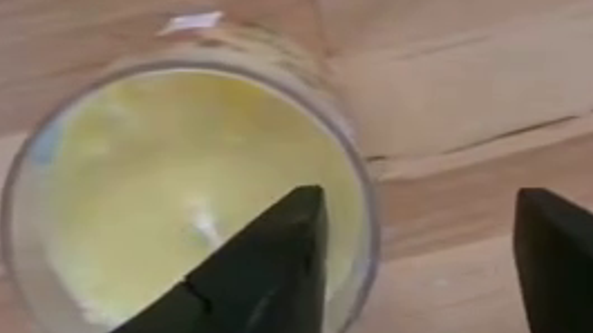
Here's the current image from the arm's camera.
The yellow cup at pixel (x=184, y=206) closer than 3 inches to the lens? (yes/no) -> no
How far into the scene is point (x=251, y=5), counting from the camera? No need to be exact. -> 5 inches
Could you estimate how far point (x=95, y=21) is from the camera? No need to be exact. -> 5 inches
Not the pixel distance, the real one: how far is point (x=435, y=128) from the yellow cup at pixel (x=184, y=206)? No need to be exact. -> 2 inches
Range to point (x=573, y=267)? No need to be exact. -> 3 inches
I want to know how far point (x=457, y=331) is from point (x=267, y=271). No need to be exact. -> 4 inches
Give the depth of point (x=435, y=128) relative to the camera. No need to be exact. -> 5 inches
Out of point (x=267, y=271) and point (x=457, y=331), which is closer in? -> point (x=267, y=271)
